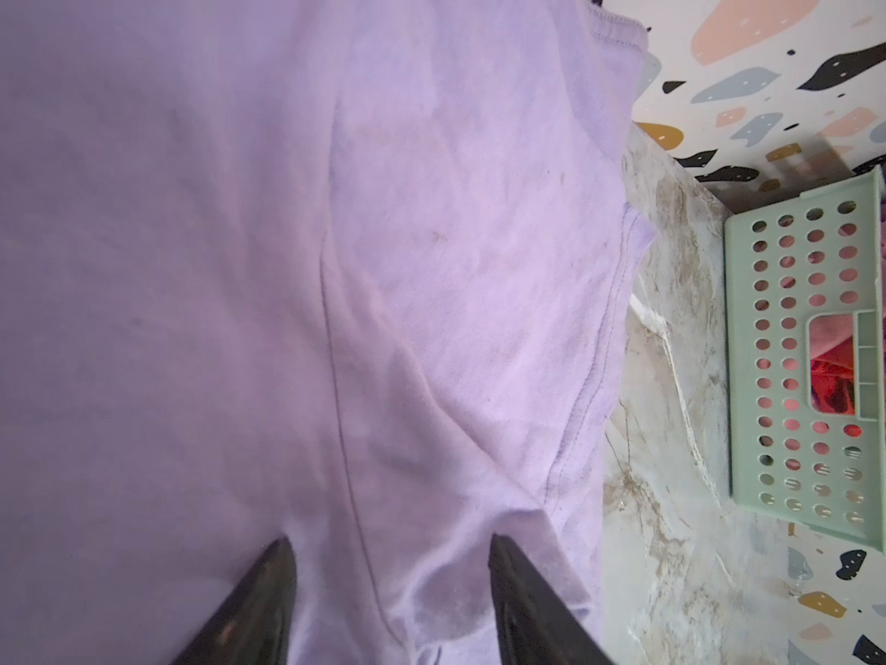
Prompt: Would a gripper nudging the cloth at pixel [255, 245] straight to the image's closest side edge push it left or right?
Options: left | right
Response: left

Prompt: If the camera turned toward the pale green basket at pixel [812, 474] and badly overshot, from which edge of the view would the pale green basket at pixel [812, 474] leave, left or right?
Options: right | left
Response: left

